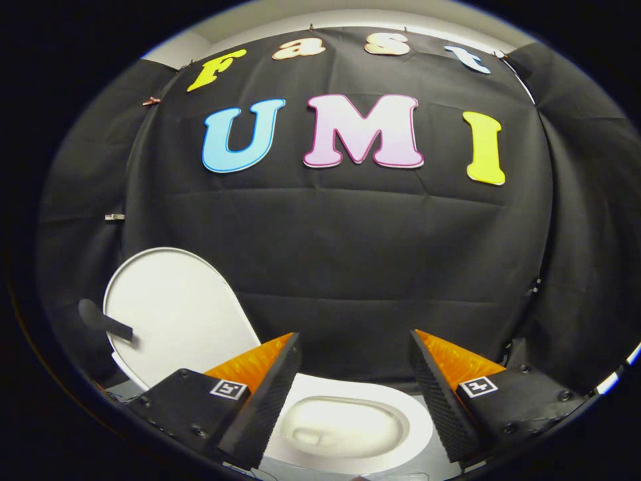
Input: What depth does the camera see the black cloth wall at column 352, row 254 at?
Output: The camera is 26.1 inches from the black cloth wall at column 352, row 254.
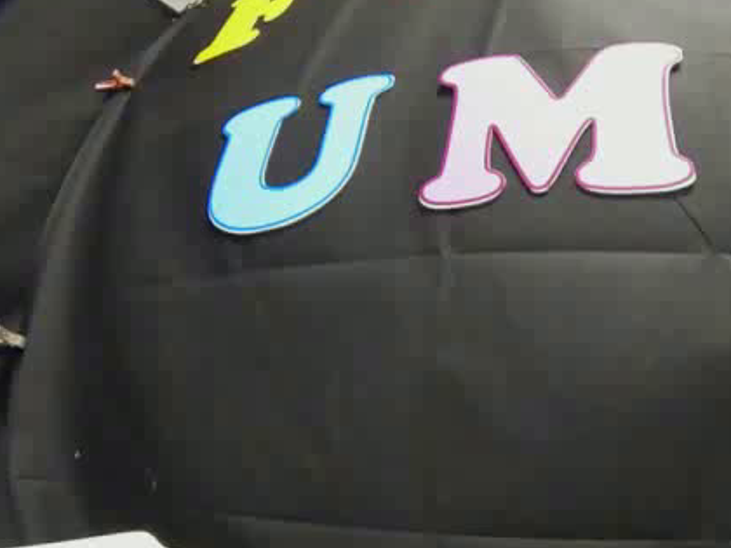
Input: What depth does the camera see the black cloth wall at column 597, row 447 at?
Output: The camera is 22.7 inches from the black cloth wall at column 597, row 447.
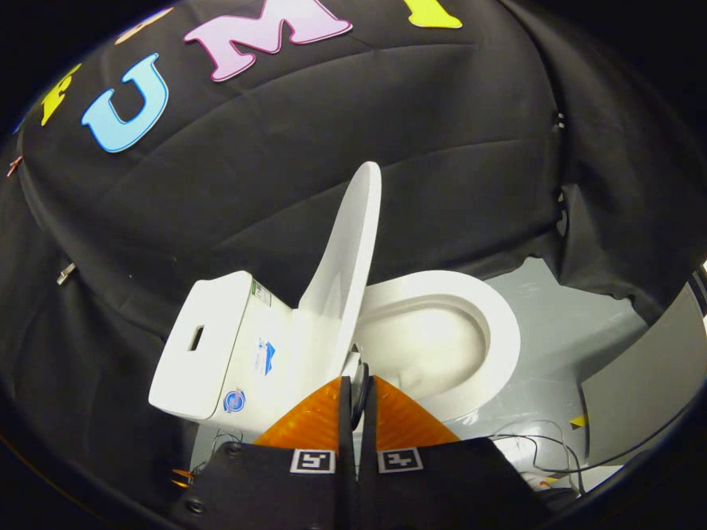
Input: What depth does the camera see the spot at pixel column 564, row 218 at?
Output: The camera is 33.2 inches from the spot at pixel column 564, row 218.
